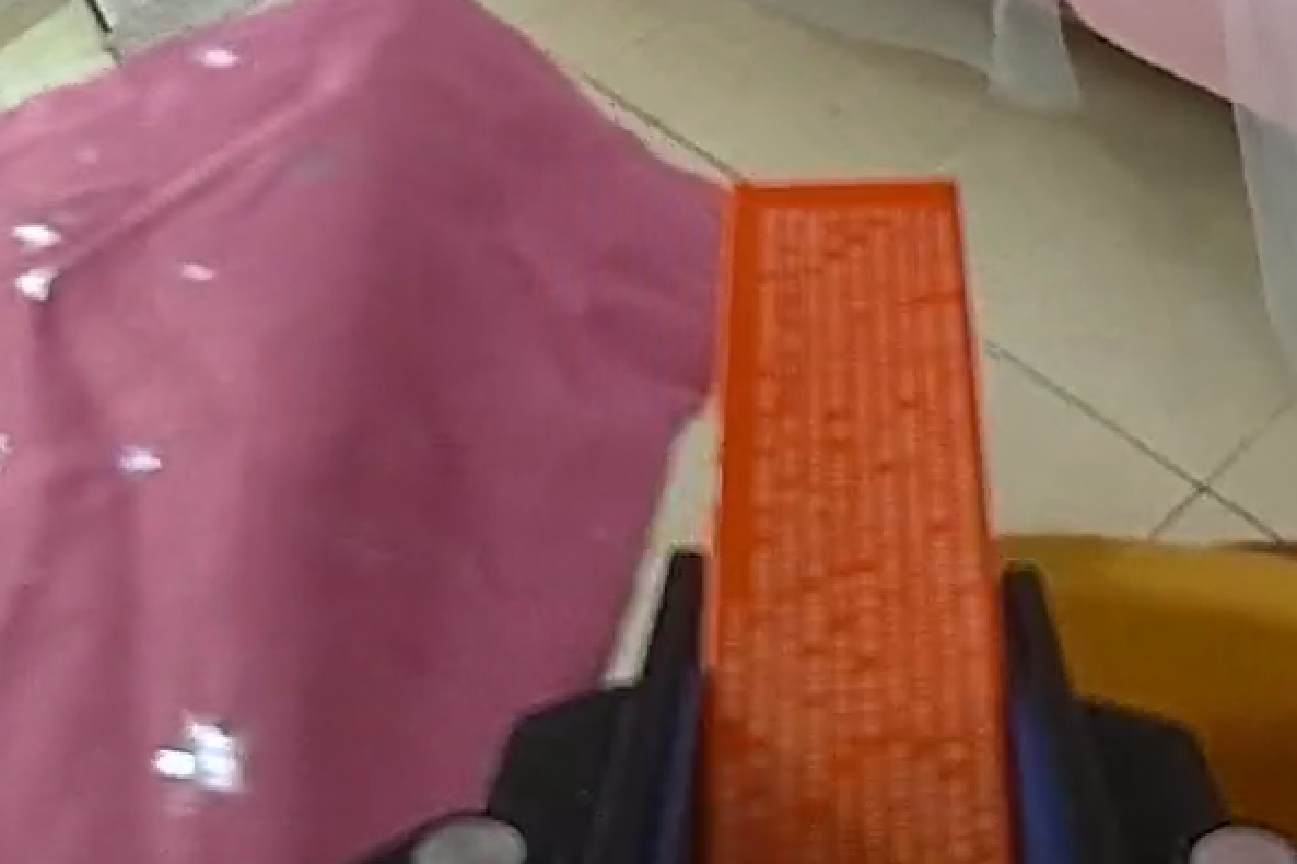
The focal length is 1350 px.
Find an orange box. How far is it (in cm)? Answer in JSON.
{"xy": [854, 685], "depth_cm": 10.0}
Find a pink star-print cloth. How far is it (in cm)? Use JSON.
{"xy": [114, 517], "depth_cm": 19.4}
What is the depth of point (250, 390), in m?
0.209
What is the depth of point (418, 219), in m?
0.253
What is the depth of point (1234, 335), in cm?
116.8
